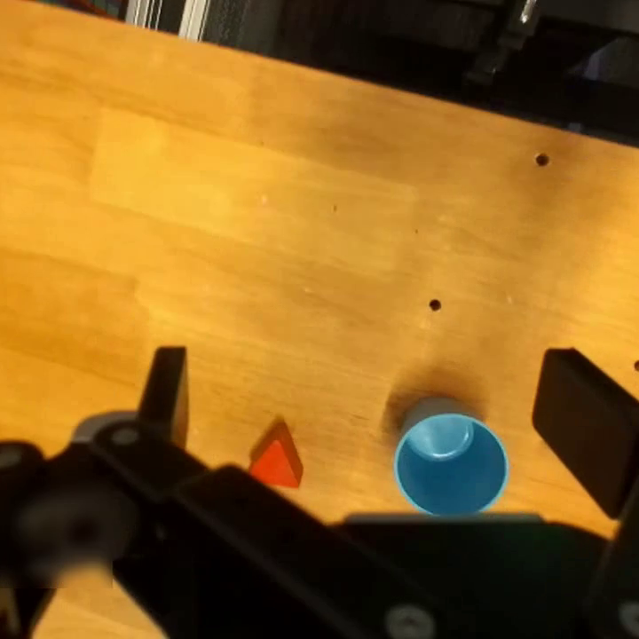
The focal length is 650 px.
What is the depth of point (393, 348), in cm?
53.8
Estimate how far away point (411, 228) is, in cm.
51.8
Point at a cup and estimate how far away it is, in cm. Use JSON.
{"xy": [451, 465], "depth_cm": 52.5}
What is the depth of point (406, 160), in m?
0.509
